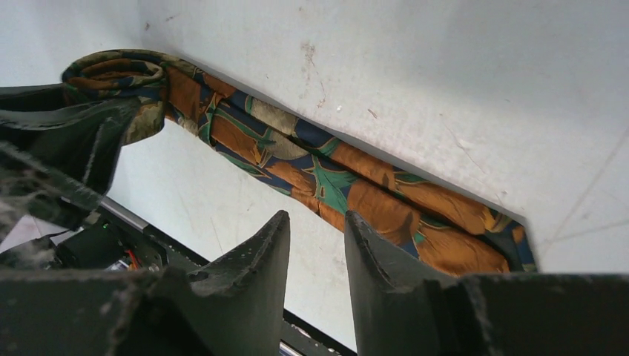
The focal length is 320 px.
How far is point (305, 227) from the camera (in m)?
0.27
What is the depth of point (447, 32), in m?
0.16
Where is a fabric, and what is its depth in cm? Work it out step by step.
Position in the image: (315, 168)
Edges: (69, 67), (531, 254)
Size in the image = √((531 - 69)² + (254 - 67)²) = 498 px
Actual size ≈ 32.0 cm
Distance = focal length × actual size / size in the image = 320 × 32.0 / 498 = 20.6 cm
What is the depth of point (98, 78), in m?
0.22
